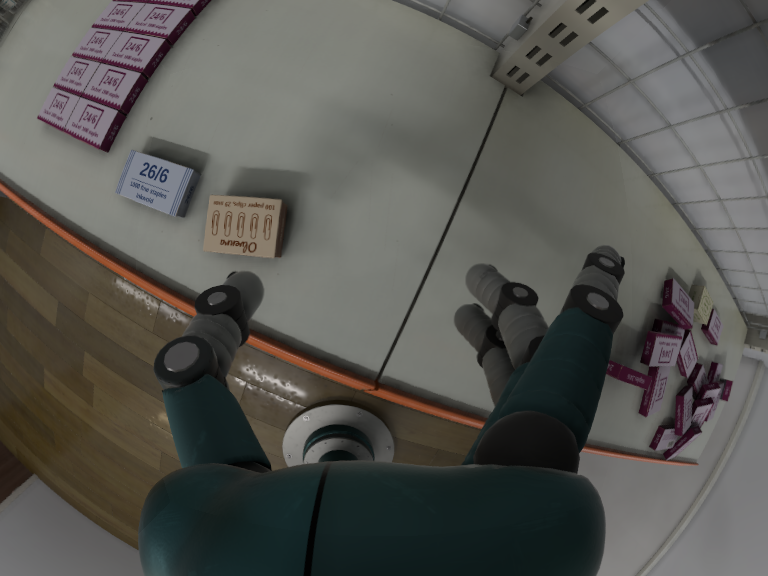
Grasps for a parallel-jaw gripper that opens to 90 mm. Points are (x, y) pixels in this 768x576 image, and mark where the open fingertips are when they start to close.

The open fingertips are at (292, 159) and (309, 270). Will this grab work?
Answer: No

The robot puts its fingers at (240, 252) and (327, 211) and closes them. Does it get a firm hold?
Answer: No

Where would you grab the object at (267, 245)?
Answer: [[244, 271], [255, 184]]

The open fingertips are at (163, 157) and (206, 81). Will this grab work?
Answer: No

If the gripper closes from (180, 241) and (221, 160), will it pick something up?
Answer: No

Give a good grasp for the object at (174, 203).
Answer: [[145, 220], [173, 148]]

